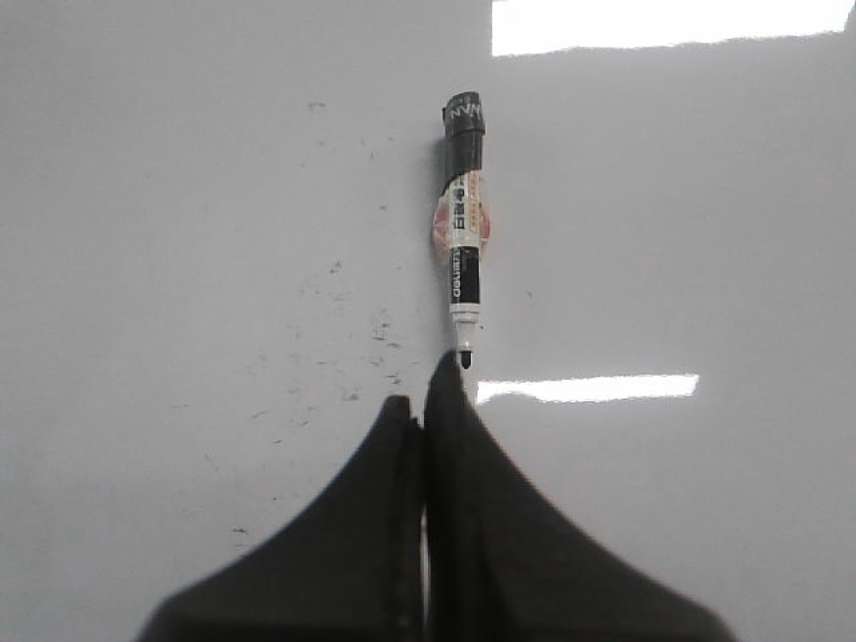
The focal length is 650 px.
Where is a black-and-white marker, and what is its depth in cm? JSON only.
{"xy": [464, 229], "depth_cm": 31.8}
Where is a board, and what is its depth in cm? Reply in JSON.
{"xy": [173, 201], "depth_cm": 34.8}
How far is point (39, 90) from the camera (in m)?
0.362
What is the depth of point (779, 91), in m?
0.360
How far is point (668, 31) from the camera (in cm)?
36.8
